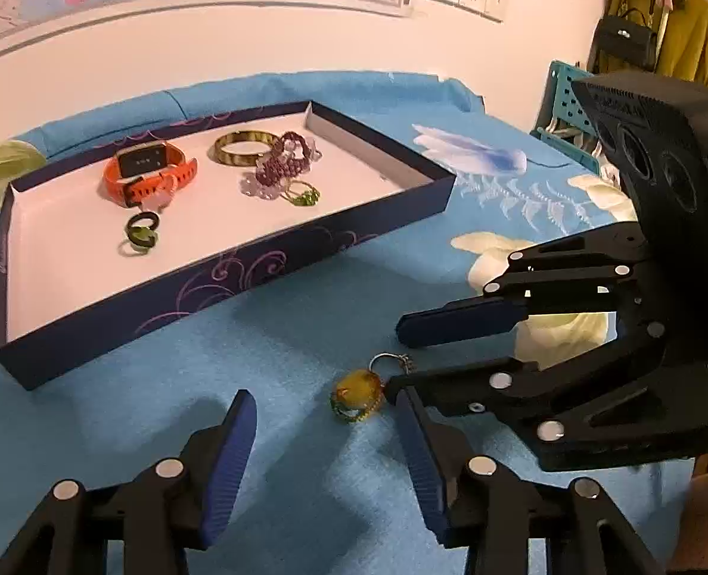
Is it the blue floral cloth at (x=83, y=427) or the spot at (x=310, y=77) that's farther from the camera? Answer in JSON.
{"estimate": "spot at (x=310, y=77)"}

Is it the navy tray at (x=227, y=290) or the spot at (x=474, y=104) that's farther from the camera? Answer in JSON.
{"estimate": "spot at (x=474, y=104)"}

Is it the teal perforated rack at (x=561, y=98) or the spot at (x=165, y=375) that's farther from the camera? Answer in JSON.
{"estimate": "teal perforated rack at (x=561, y=98)"}

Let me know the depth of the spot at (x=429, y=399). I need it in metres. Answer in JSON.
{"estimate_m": 0.130}

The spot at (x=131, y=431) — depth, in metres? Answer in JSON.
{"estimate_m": 0.117}

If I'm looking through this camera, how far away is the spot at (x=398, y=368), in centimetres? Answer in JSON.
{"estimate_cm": 16.4}

